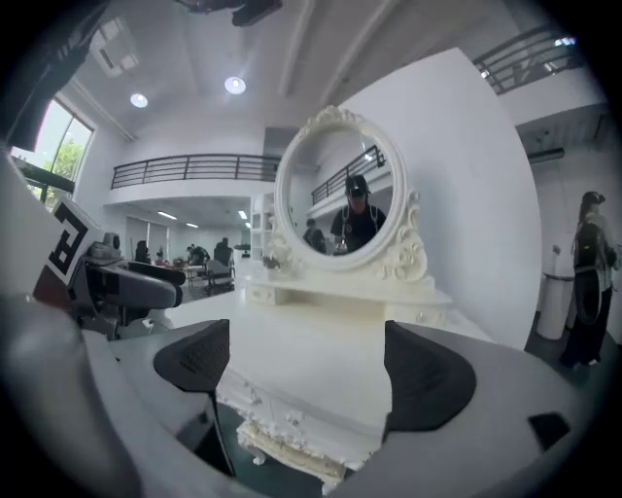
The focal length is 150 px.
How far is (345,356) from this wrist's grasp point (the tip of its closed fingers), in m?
0.249

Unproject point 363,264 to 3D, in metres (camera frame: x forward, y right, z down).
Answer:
(0.501, 0.191, 0.055)

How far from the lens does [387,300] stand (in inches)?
14.42

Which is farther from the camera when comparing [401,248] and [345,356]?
[401,248]

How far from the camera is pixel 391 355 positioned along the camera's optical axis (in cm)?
6.5

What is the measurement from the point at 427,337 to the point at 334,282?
1.646 ft

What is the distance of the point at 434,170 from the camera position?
1.583 ft

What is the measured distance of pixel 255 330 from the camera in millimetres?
363

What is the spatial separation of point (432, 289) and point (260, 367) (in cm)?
53.1

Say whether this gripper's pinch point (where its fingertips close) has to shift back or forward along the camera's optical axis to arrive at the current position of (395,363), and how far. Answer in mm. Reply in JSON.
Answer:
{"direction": "back", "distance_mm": 45}

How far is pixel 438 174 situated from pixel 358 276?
0.564 metres

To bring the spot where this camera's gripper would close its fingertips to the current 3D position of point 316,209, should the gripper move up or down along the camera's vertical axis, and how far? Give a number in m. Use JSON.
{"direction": "up", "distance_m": 0.226}

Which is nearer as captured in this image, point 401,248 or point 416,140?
point 401,248

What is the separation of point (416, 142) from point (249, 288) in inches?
41.45

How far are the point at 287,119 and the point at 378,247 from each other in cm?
574.5

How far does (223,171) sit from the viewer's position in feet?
11.562

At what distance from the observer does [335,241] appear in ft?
1.940

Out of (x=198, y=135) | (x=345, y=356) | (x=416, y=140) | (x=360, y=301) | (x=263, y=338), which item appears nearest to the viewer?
(x=345, y=356)

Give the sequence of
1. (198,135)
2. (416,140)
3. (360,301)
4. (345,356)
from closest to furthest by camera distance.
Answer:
(345,356) → (360,301) → (416,140) → (198,135)

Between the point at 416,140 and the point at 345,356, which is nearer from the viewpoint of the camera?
the point at 345,356

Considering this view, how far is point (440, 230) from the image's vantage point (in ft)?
1.518

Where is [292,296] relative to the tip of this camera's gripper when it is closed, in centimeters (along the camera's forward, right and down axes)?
(46.9, -6.5, 13.9)

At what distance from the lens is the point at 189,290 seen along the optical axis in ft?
9.776

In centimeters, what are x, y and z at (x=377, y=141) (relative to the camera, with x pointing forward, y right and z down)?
(48.7, 27.4, -43.3)

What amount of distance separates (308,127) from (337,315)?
2.626 ft

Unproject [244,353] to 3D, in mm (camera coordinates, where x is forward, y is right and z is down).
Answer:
(266, -143, 230)

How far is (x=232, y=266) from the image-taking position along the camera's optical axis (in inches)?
112.49
